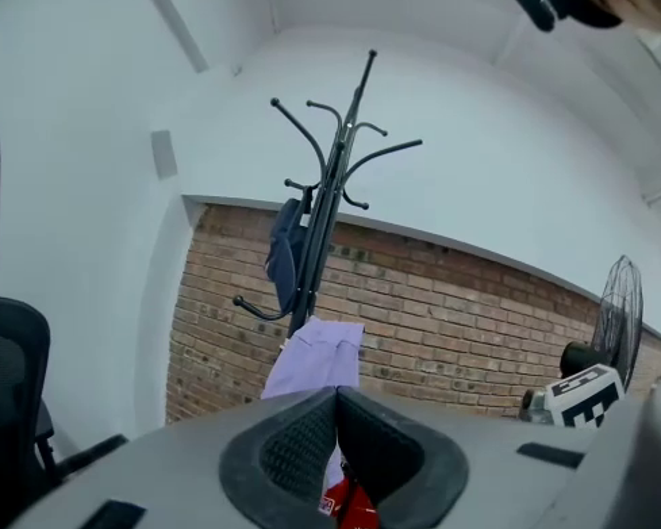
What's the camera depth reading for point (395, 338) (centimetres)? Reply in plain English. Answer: Point (395, 338) sits 78.1 cm from the camera.
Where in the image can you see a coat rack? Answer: (330, 202)
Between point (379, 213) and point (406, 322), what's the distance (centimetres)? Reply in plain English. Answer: Measured in 3D, the distance from point (379, 213) to point (406, 322) is 45.5 cm.
